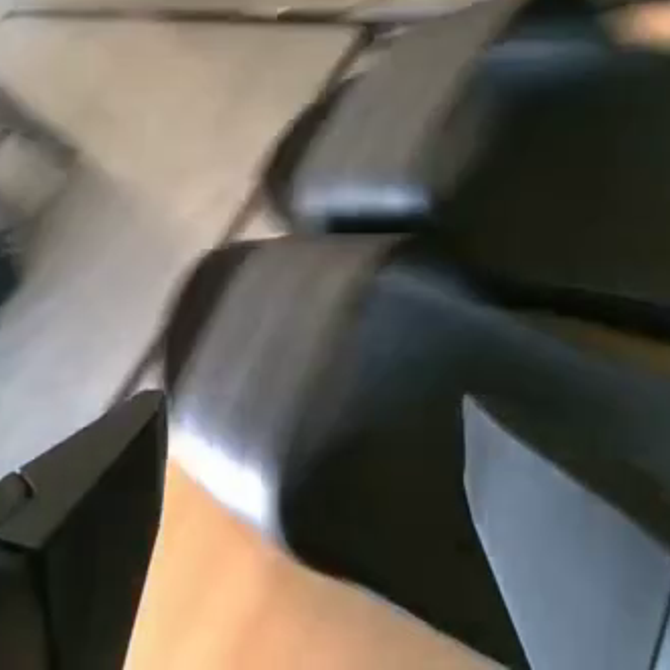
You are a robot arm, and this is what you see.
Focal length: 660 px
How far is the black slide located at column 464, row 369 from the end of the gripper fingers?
8.6 cm

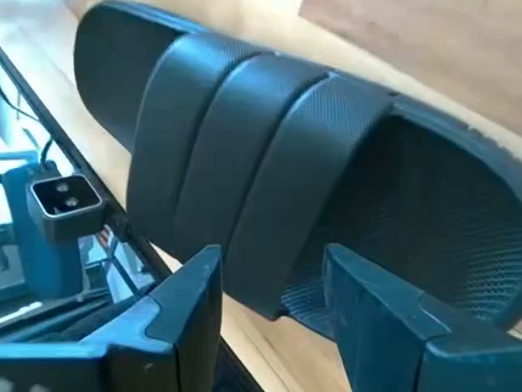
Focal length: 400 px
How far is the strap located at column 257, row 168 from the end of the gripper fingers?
3.9 cm

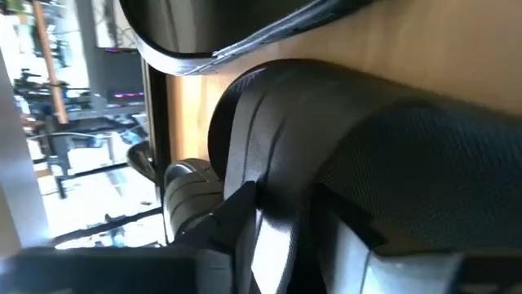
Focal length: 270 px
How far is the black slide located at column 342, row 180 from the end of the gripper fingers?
2.3 cm

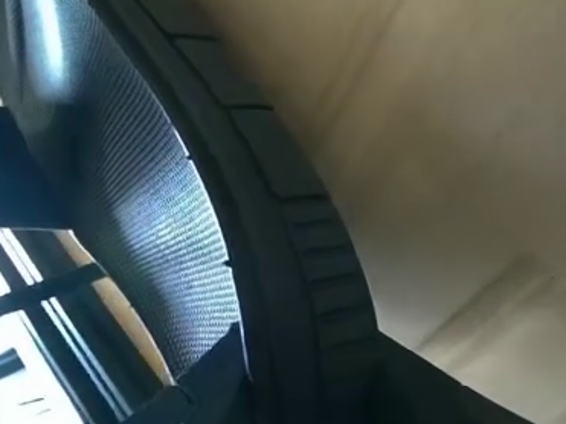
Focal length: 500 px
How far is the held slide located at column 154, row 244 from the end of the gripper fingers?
7.5 cm

